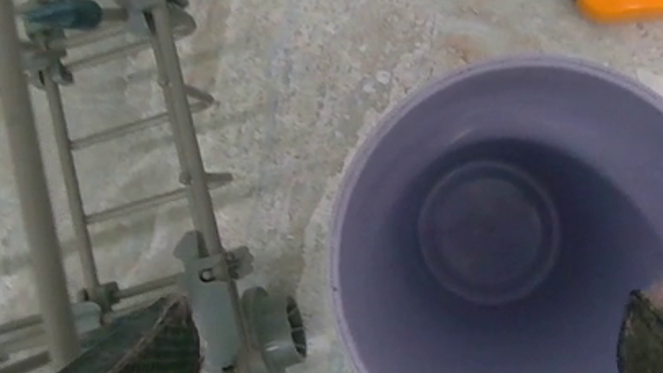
After a pan to centre the opaque lavender tumbler that stops halfway, on which side of centre does the opaque lavender tumbler remain, left or right?
right
To push the opaque lavender tumbler aside, should the gripper travel along the right or left part of the frame?
right
